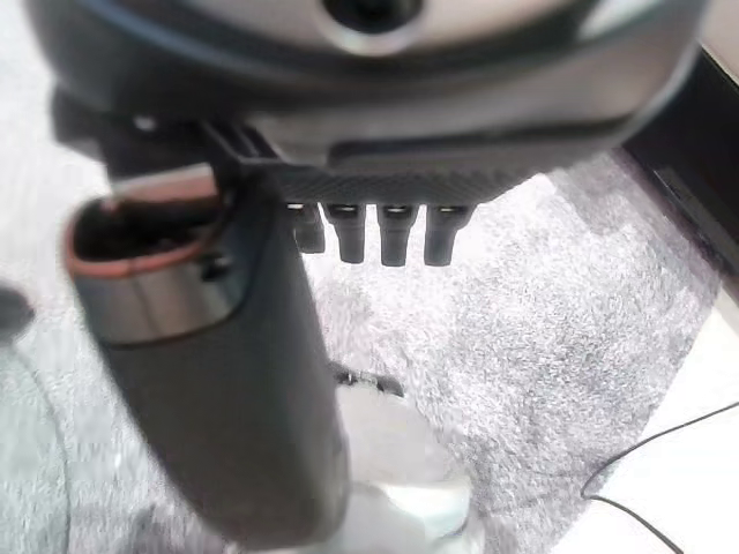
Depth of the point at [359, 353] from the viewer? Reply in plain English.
From the viewpoint of this photo, the point at [359, 353] is 19.0 inches away.

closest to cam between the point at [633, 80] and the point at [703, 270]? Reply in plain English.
Of the point at [633, 80] and the point at [703, 270], the lower depth value goes to the point at [633, 80].

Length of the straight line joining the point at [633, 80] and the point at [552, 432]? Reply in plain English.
The point at [633, 80] and the point at [552, 432] are 22.0 inches apart.

